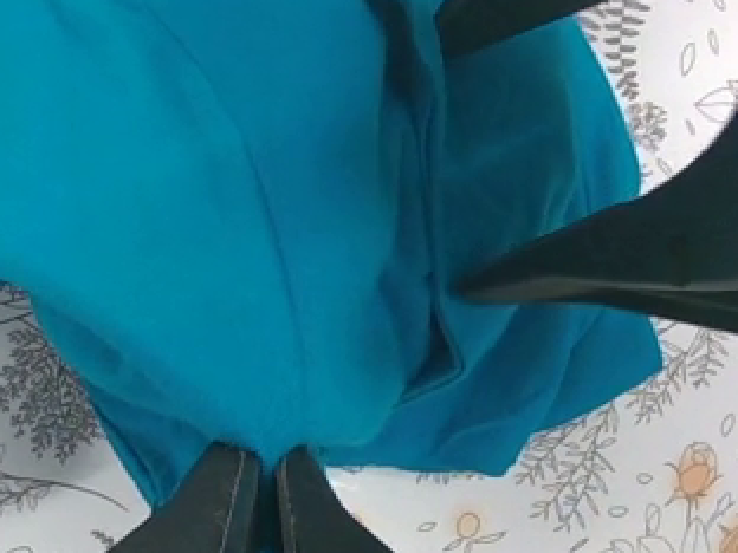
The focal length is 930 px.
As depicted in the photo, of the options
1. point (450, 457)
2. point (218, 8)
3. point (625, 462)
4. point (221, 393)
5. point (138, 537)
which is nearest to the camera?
point (138, 537)

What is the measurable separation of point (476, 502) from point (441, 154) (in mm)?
139

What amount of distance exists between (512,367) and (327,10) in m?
0.12

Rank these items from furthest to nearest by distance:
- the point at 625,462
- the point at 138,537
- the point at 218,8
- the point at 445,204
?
the point at 625,462 → the point at 445,204 → the point at 218,8 → the point at 138,537

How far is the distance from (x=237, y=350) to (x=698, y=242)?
0.07 metres

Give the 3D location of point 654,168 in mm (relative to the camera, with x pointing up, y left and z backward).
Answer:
(37, -99, -341)

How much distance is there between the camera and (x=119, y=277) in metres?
0.15

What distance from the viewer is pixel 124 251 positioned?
0.504 ft

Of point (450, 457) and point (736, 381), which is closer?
point (450, 457)

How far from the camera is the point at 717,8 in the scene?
0.36 meters

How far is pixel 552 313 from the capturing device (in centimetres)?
26.4

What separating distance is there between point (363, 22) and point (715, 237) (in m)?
0.10

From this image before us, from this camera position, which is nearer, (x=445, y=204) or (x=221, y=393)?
(x=221, y=393)

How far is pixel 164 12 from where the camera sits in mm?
188

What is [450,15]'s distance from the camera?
212 mm

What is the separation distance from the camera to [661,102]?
13.57 inches

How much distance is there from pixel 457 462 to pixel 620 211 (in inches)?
5.33

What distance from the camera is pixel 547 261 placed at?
6.91 inches

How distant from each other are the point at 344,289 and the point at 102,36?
6.9 cm

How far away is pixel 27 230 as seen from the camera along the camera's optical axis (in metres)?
0.15

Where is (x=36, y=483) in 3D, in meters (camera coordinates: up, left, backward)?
(-0.059, 0.096, -0.256)

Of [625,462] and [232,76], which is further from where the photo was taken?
[625,462]

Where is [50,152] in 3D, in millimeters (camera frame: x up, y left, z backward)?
(22, 57, -162)
